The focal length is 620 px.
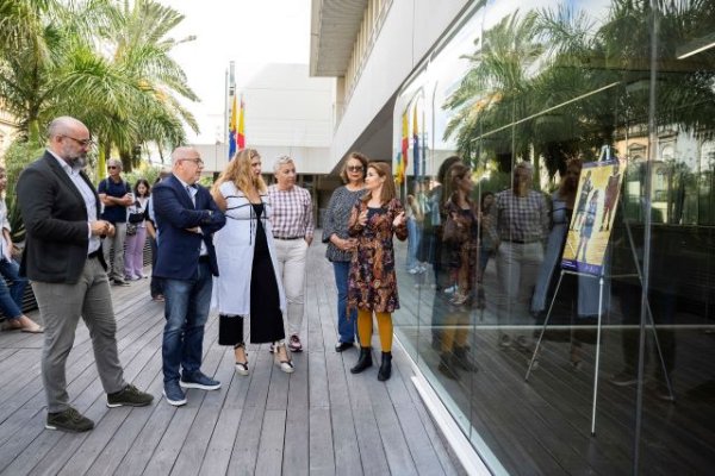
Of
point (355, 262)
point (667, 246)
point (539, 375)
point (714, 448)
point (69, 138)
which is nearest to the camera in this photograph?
point (667, 246)

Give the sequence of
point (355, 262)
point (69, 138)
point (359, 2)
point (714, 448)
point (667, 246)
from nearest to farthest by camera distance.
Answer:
point (667, 246) < point (714, 448) < point (69, 138) < point (355, 262) < point (359, 2)

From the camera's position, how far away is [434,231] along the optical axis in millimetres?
5039

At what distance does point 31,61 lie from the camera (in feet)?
43.0

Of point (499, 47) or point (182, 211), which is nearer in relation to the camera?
point (499, 47)

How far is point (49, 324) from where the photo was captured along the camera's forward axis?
3.65m

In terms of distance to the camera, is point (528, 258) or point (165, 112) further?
point (165, 112)

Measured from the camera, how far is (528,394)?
9.99 feet

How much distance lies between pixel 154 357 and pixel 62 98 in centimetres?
1073

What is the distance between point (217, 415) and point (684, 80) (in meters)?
3.34

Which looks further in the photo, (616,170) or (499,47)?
(499,47)

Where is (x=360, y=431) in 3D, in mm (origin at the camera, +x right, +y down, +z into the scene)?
(19, 1210, 3848)

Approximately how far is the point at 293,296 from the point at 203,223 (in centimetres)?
154

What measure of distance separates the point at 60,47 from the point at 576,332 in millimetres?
14923

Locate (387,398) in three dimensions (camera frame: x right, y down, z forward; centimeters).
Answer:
(22, 118, 452)

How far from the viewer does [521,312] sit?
10.2 ft

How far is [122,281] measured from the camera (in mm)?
10133

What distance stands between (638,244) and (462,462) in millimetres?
1851

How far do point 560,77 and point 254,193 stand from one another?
2.88m

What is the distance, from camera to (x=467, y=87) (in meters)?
3.93

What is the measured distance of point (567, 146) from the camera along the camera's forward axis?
2.45 meters

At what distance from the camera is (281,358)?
17.0 ft

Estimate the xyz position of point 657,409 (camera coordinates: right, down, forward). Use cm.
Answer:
(102, 59, 211)
